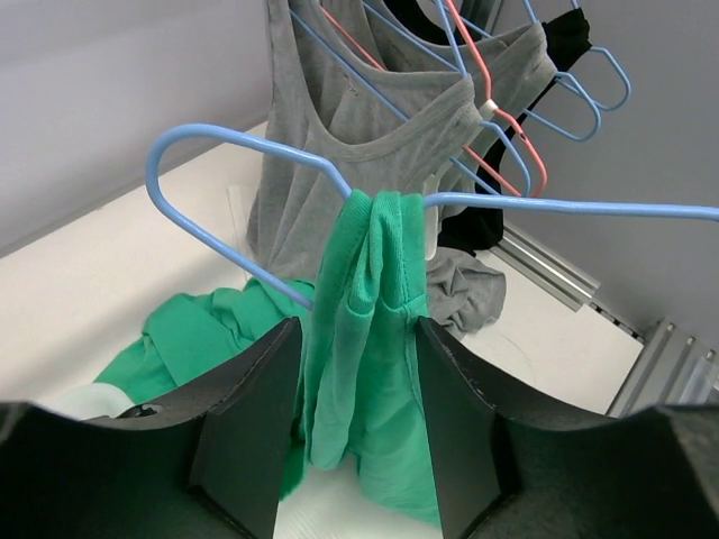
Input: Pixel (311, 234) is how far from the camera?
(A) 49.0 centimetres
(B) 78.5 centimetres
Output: A
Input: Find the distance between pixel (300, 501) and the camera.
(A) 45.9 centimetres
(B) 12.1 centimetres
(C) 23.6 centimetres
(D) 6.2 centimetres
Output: A
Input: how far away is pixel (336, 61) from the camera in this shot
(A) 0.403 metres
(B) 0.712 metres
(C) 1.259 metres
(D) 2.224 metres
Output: A
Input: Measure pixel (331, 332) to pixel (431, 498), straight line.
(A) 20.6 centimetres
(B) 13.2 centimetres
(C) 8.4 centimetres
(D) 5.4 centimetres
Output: A
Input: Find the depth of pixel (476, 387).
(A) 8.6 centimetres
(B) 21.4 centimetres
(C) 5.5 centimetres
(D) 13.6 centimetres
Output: A
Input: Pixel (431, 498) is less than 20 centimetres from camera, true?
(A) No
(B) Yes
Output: A
